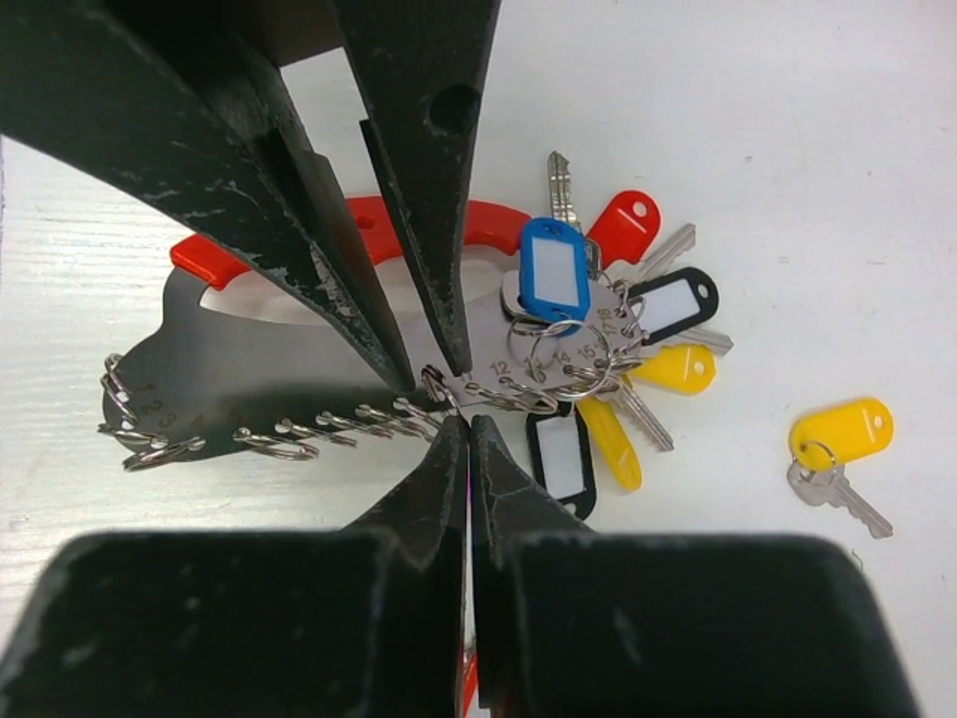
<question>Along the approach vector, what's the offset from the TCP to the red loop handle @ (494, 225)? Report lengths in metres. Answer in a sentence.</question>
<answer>To be level with the red loop handle @ (494, 225), the gripper must still advance 0.080 m.</answer>
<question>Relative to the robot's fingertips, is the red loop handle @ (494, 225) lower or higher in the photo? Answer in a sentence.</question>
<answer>In the photo, the red loop handle @ (494, 225) appears higher than the robot's fingertips.</answer>
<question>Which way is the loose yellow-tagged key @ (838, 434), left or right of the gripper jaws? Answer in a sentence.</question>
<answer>Relative to the gripper, the loose yellow-tagged key @ (838, 434) is on the right.</answer>
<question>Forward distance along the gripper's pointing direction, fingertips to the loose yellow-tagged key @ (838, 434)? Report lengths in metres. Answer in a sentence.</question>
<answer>Counting only the direction the gripper points, the loose yellow-tagged key @ (838, 434) is ahead of the jaw tips by 0.039 m.</answer>
